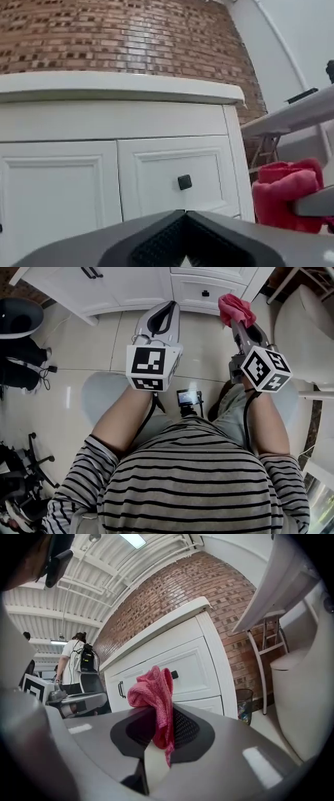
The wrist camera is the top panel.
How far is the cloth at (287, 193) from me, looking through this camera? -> Around 5.1 inches.
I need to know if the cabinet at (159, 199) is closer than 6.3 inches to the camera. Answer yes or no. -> No.
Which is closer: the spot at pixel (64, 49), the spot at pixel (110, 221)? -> The spot at pixel (110, 221).
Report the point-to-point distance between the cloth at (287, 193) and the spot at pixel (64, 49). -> Around 46.3 inches.
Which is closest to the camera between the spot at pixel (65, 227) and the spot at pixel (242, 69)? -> The spot at pixel (65, 227).
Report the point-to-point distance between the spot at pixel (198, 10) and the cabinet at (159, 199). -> Around 67.3 inches.
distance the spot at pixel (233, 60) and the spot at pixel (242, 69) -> Around 4.3 inches.
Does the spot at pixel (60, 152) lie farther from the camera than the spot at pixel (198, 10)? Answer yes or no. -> No.
